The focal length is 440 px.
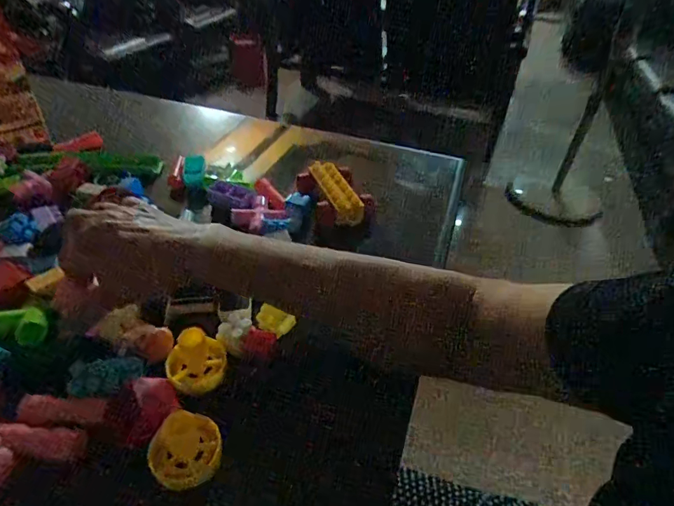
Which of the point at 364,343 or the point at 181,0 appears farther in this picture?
the point at 181,0

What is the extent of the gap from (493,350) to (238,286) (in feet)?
0.64

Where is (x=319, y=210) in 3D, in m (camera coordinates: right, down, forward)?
(-0.019, -0.045, 0.470)

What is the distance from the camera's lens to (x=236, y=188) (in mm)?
498

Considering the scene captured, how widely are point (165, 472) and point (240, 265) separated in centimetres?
14.3

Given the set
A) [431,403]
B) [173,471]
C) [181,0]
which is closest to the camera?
[173,471]

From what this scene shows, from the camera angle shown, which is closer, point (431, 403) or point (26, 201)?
point (431, 403)

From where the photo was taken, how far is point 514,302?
0.30 metres

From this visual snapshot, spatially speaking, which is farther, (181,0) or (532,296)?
(181,0)

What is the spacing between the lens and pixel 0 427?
11.01 inches

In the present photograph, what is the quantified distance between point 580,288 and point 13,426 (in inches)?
14.39

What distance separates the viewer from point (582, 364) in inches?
11.34

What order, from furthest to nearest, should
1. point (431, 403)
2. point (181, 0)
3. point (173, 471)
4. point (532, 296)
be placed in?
point (181, 0) > point (431, 403) > point (532, 296) > point (173, 471)

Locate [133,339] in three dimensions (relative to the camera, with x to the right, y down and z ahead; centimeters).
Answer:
(-14.9, 6.3, 32.5)

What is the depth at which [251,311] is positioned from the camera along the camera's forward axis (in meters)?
0.35

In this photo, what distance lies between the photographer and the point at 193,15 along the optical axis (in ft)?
1.54

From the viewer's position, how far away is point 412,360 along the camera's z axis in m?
0.34

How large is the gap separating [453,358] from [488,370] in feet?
0.08

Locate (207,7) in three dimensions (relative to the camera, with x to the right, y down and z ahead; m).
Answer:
(-0.130, -0.245, 0.444)

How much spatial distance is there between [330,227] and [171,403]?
0.752 feet

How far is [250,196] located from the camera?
495 millimetres

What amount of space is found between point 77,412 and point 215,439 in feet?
0.31

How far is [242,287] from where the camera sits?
1.124 feet
